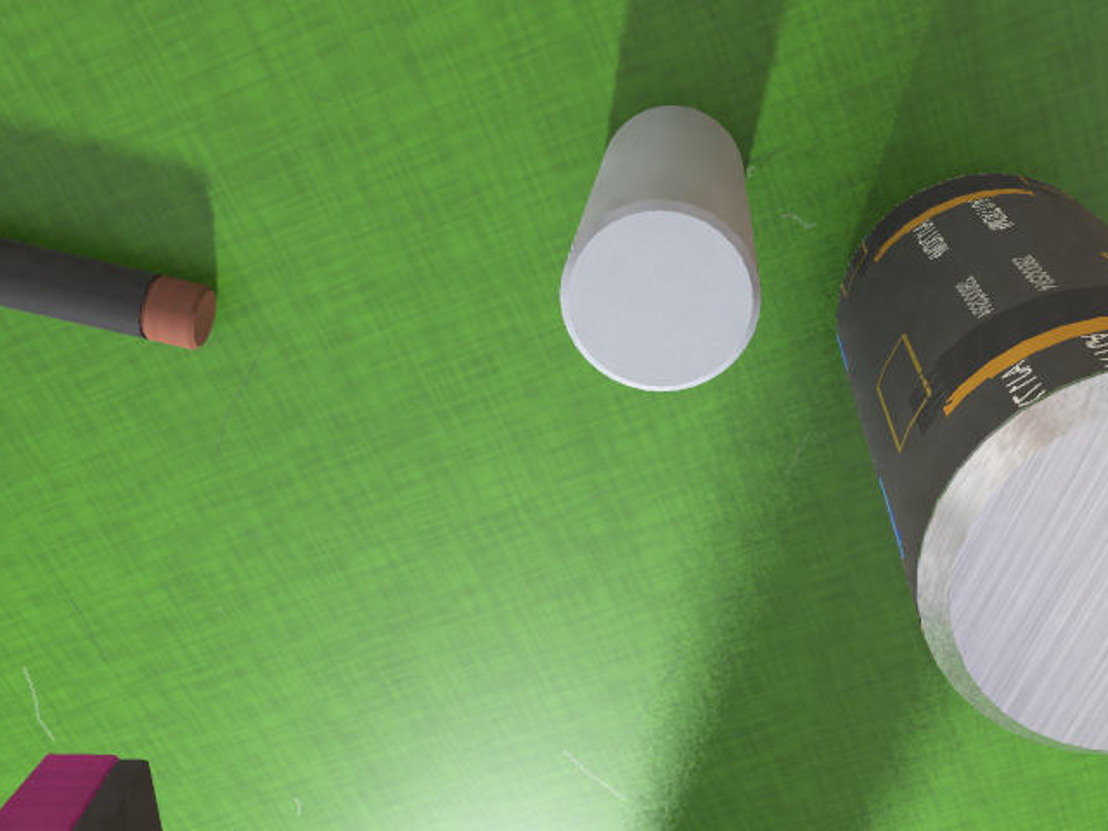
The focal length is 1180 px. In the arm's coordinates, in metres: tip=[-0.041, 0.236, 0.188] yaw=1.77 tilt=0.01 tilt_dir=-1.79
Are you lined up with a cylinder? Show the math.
Cylinder: at (663, 255)
Where the gripper would land: (745, 338)
Error right in the image ≈ -0.014 m
Error up in the image ≈ 0.014 m
Image right, in the arm's axes = (cos(yaw), sin(yaw)) = (cos(1.77), sin(1.77)) = (-0.198, 0.980)
Image up, in the arm's axes = (-sin(yaw), cos(yaw)) = (-0.980, -0.198)
Move = error right * image right + error up * image up = -0.014 * (-0.198, 0.980) + 0.014 * (-0.980, -0.198) = (-0.011, -0.016) m
New position = tip + move = (-0.041, 0.236) + (-0.011, -0.016) = (-0.052, 0.220) m
Length of the move = sqrt((-0.011)^2 + (-0.016)^2) = 0.019 m
Lined up (within 0.02 m)? 0.019 < 0.02, so yes
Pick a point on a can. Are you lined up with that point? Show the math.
Can: at (1095, 475)
Where the gripper would land: (745, 338)
Error right in the image ≈ 0.047 m
Error up in the image ≈ -0.005 m
Image right, in the arm's axes = (cos(yaw), sin(yaw)) = (cos(1.77), sin(1.77)) = (-0.198, 0.980)
Image up, in the arm's axes = (-sin(yaw), cos(yaw)) = (-0.980, -0.198)
Move = error right * image right + error up * image up = 0.047 * (-0.198, 0.980) + (-0.005) * (-0.980, -0.198) = (-0.004, 0.047) m
New position = tip + move = (-0.041, 0.236) + (-0.004, 0.047) = (-0.045, 0.283) m
Length of the move = sqrt((-0.004)^2 + 0.047^2) = 0.047 m
Lined up (within 0.02 m)? 0.047 >= 0.02, so no
